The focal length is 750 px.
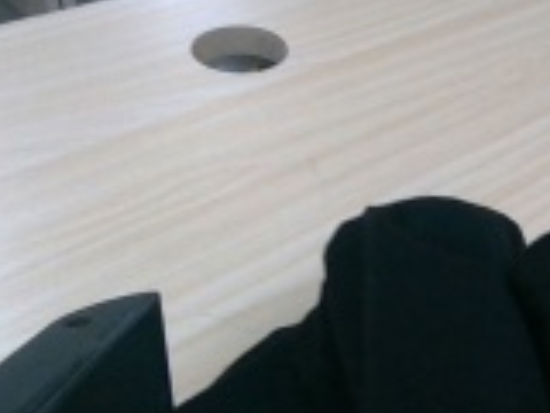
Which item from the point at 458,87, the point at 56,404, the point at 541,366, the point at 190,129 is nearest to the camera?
the point at 56,404

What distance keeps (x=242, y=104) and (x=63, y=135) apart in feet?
0.262

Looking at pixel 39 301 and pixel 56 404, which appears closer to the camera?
pixel 56 404

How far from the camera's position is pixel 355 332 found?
0.562ft

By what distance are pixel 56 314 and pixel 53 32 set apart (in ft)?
0.657

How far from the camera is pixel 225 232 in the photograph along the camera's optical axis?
30.7cm

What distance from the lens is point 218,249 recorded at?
0.299 m

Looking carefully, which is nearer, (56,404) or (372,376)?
(56,404)

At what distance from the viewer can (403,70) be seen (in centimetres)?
40.0

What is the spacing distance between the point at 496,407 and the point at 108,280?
7.58 inches

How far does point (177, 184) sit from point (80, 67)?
0.349ft

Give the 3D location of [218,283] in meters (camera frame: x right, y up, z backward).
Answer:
(-0.020, -0.029, -0.285)

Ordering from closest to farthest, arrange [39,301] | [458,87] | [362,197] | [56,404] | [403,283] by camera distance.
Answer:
[56,404]
[403,283]
[39,301]
[362,197]
[458,87]

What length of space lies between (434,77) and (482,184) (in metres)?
0.091

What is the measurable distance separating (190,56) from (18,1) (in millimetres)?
1589

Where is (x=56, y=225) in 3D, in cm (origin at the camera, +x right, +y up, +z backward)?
(-8.1, -0.8, -31.2)

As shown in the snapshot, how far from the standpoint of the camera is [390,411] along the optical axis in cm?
13.3

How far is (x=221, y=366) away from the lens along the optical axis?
0.256 meters

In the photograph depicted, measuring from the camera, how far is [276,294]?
28.0 cm

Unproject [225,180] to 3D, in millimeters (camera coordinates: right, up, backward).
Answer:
(-19, 10, -331)

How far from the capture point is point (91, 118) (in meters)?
0.367

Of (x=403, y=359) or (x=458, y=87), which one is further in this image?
(x=458, y=87)

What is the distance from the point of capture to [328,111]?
0.372 m
